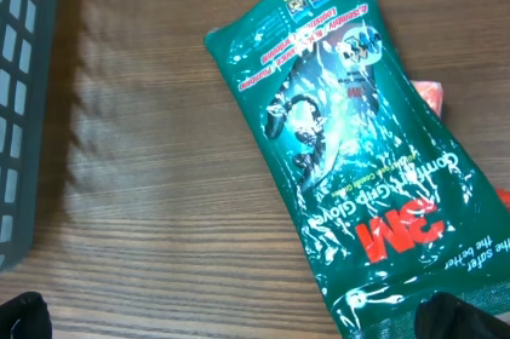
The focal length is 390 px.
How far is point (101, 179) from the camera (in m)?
0.35
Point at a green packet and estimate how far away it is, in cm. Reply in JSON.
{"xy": [410, 233], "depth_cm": 27.2}
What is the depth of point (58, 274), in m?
0.35
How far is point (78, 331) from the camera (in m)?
0.34
